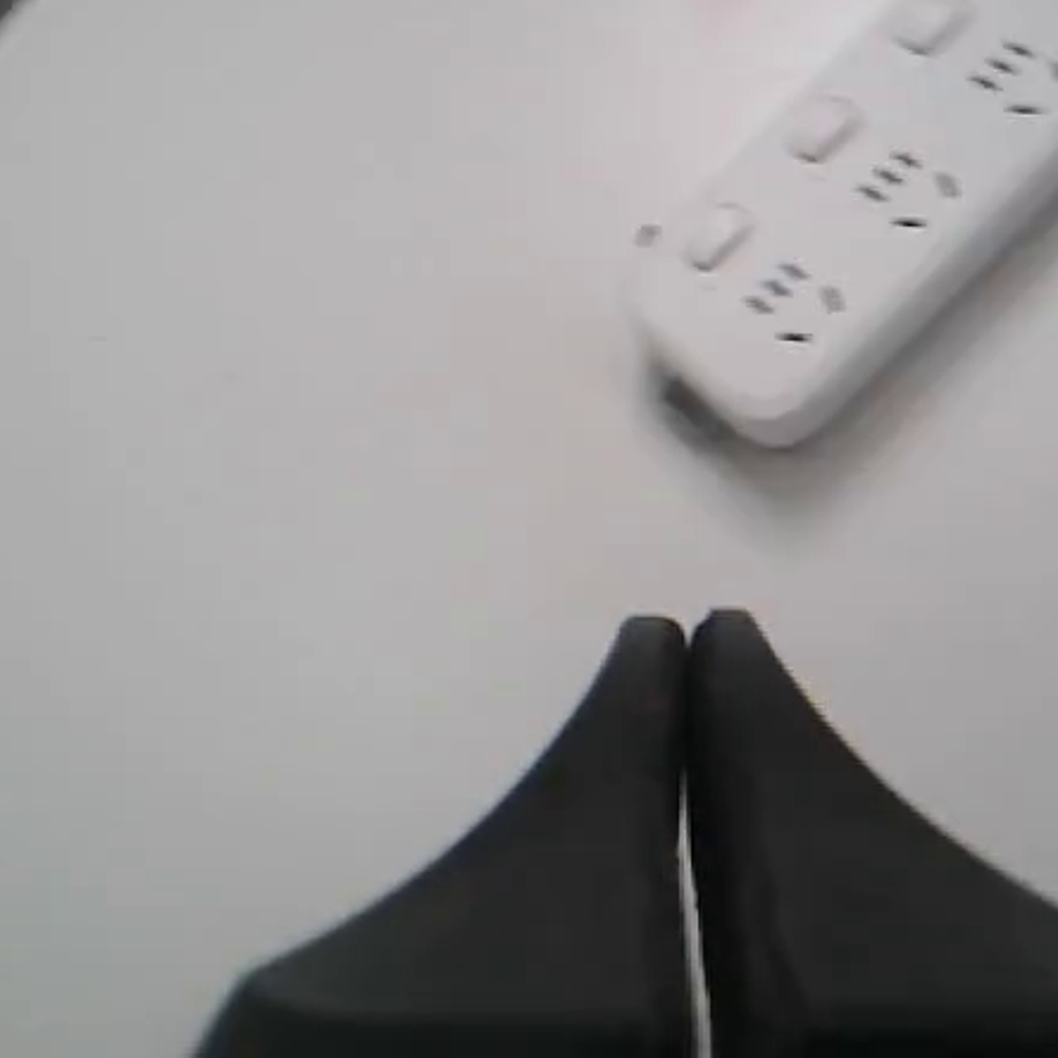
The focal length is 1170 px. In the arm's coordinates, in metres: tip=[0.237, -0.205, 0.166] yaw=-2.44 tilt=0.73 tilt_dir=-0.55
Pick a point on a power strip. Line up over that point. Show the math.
Power strip: at (966, 129)
Spot straight below the gripper: (883, 798)
Offset right in the picture ≈ 0.033 m
Offset up in the picture ≈ 0.165 m
Picture right, in the arm's axes = (cos(yaw), sin(yaw)) = (cos(-2.44), sin(-2.44)) = (-0.764, -0.645)
Picture up, in the arm's axes = (-sin(yaw), cos(yaw)) = (0.645, -0.764)
Move = offset right × picture right + offset up × picture up = 0.033 × (-0.764, -0.645) + 0.165 × (0.645, -0.764) = (0.081, -0.147) m
Goal = tip + move = (0.237, -0.205) + (0.081, -0.147) = (0.318, -0.352) m
Distance to move = √(0.081² + (-0.147)²) = 0.168 m
Already lined up (within 0.02 m)? 0.168 ≥ 0.02, so no
